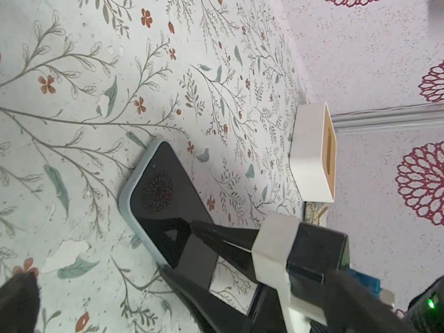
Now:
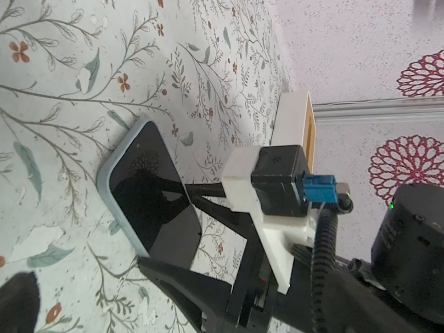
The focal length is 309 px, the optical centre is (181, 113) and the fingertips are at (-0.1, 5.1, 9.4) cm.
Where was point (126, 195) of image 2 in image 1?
[145, 212]
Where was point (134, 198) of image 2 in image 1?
[153, 215]
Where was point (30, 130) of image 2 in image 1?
[58, 153]
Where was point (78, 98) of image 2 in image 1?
[99, 122]
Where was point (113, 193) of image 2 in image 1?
[133, 210]
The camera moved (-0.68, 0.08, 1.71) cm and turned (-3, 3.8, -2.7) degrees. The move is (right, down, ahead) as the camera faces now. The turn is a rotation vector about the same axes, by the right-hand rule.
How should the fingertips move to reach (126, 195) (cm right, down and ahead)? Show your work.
In image 1: (145, 212)
Lens distortion: small
Without the rotation = (145, 212) rotated by (3, -3.8, 2.7) degrees = (121, 193)
Parallax in x = 121 - 126 = -5 px, too small to triangulate
Estimated depth ~ 22.8 cm
Right of the camera ~ -4.1 cm
Down from the camera ~ 5.7 cm
From the fingertips = (right, down, depth) - fingertips = (-4.1, 5.7, 22.8) - (-0.1, 5.1, 9.4) = (-4.0, 0.6, 13.4) cm
Between the fingers? no
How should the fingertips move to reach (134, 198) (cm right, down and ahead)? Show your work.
In image 1: (153, 215)
Lens distortion: small
Without the rotation = (153, 215) rotated by (3, -3.8, 2.7) degrees = (128, 196)
Parallax in x = 128 - 134 = -6 px, too small to triangulate
Estimated depth ~ 23.7 cm
Right of the camera ~ -3.6 cm
Down from the camera ~ 6.1 cm
From the fingertips = (right, down, depth) - fingertips = (-3.6, 6.1, 23.7) - (-0.1, 5.1, 9.4) = (-3.5, 1.0, 14.3) cm
Between the fingers? no
